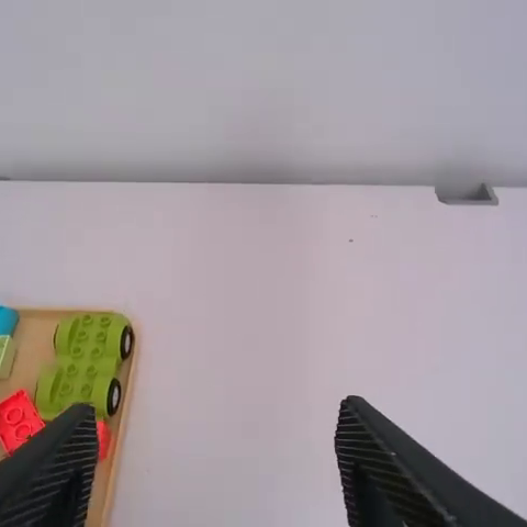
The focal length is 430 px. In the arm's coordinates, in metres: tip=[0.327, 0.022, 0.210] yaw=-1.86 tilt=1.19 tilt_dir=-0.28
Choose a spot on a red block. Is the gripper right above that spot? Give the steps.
Red block: at (18, 419)
Spot straight below the gripper: below the picture
Error right in the picture ≈ -0.161 m
Error up in the picture ≈ 0.095 m
Picture right, in the arm's axes = (cos(yaw), sin(yaw)) = (cos(-1.86), sin(-1.86)) = (-0.285, -0.958)
Picture up, in the arm's axes = (-sin(yaw), cos(yaw)) = (0.958, -0.285)
Move = error right × picture right + error up × picture up = -0.161 × (-0.285, -0.958) + 0.095 × (0.958, -0.285) = (0.137, 0.127) m
New position = tip + move = (0.327, 0.022) + (0.137, 0.127) = (0.464, 0.149) m
Length of the move = √(0.137² + 0.127²) = 0.187 m
Lined up (within 0.02 m)? 0.187 ≥ 0.02, so no
